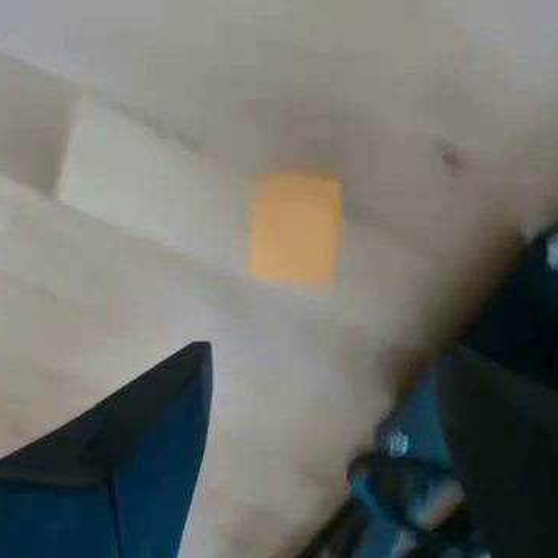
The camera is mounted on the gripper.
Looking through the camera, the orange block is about 17.3 cm away.
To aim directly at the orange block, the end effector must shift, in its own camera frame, up.
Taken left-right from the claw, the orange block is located 0.6 cm left.
